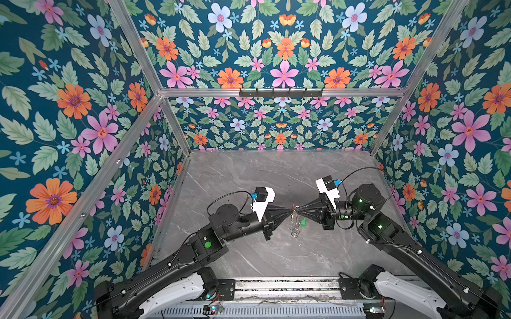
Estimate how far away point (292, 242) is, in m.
0.879
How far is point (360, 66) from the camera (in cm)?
86.6
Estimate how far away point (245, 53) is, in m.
0.824
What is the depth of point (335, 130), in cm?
116.8
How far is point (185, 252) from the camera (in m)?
0.480
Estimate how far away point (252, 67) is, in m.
0.868
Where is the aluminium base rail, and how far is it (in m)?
(315, 289), 0.771 m
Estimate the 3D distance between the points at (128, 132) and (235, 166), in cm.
53.9
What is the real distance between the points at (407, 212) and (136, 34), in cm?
144.0
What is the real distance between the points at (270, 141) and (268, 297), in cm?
81.6
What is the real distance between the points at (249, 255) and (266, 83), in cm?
79.1
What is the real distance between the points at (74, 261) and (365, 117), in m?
1.340
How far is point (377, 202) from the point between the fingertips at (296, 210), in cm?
21.7
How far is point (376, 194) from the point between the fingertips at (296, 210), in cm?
21.9
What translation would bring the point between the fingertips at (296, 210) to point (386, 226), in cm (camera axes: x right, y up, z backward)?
23.0, -3.0, 6.4
